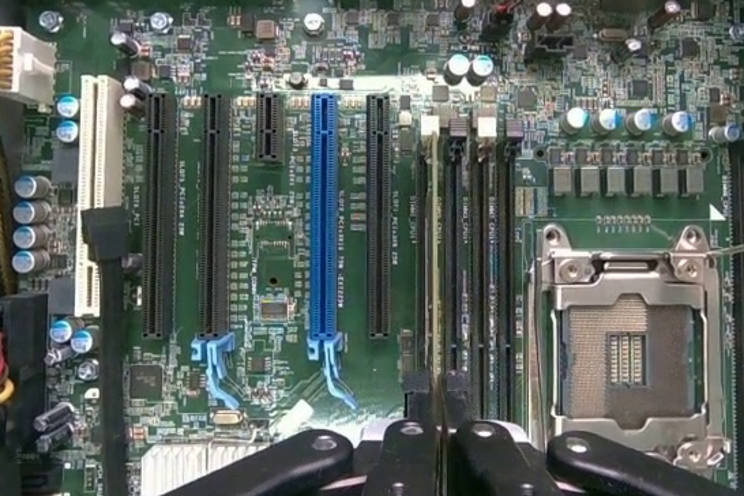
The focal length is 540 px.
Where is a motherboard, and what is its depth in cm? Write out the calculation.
Position in the image: (376, 190)
Edges: (18, 253), (732, 239)
Size in the image = √((732 − 18)² + (253 − 239)²) = 714 px
Real size ≈ 27.0 cm
Depth = focal length × real size / size in the image = 540 × 27.0 / 714 = 20.4 cm
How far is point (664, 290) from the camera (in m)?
0.20
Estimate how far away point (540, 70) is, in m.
0.21
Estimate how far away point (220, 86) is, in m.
0.21
